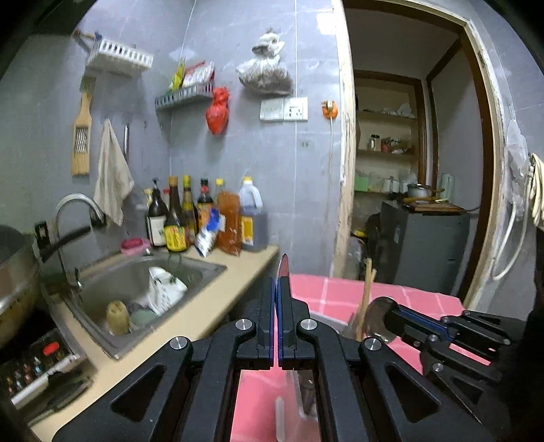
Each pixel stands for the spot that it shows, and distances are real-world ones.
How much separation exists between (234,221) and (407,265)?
932 millimetres

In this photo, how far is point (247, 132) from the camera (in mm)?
697

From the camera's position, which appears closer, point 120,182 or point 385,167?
point 120,182

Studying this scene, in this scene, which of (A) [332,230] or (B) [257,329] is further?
(A) [332,230]

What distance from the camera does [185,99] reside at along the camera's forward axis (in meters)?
0.63

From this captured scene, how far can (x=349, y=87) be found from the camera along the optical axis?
559 mm

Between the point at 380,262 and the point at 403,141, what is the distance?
1.18m

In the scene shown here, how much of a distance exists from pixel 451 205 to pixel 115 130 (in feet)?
5.69

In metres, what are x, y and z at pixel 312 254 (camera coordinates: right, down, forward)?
(0.141, 0.091, 0.744)

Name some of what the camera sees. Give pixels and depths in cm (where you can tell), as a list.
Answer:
- beige counter (204, 313): 38.6 cm
- steel sink (143, 282): 60.5 cm
- doorway (425, 170): 143.4 cm
- large metal spoon (378, 319)

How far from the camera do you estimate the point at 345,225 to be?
2.288 feet

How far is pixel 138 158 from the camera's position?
0.66 meters

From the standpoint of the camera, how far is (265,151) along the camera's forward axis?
698 mm

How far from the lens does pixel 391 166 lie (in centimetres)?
167.2

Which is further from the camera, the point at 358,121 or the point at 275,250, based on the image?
the point at 358,121

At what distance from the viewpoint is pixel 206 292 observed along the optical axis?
0.46m

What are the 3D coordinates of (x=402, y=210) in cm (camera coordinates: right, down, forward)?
(71.0, -10.4, 99.3)

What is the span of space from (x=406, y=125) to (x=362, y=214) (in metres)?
1.00
